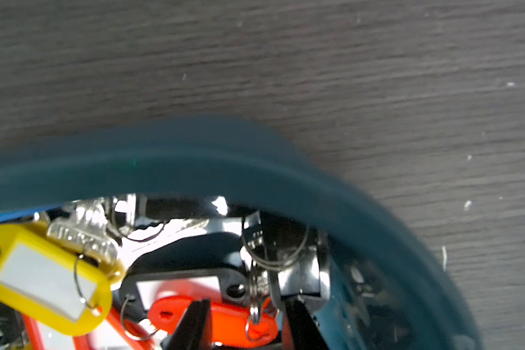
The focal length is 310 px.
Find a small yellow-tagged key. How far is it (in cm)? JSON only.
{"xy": [21, 269], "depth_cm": 10.3}
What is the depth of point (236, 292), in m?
0.113
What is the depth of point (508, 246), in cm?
11.6
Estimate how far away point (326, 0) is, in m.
0.091
